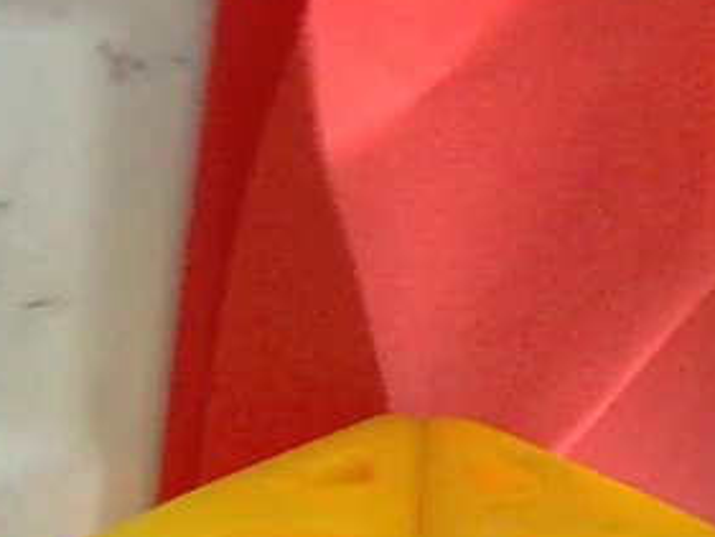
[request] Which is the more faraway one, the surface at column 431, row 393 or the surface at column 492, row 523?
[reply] The surface at column 431, row 393 is deeper.
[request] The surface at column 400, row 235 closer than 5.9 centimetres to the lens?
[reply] no
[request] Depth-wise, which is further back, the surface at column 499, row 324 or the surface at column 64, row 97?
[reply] The surface at column 499, row 324 is more distant.
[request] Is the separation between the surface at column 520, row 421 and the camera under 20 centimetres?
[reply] yes
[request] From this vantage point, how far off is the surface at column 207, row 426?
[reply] Roughly 8.5 centimetres.
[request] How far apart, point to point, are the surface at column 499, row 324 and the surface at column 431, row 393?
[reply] I get 0.9 centimetres.
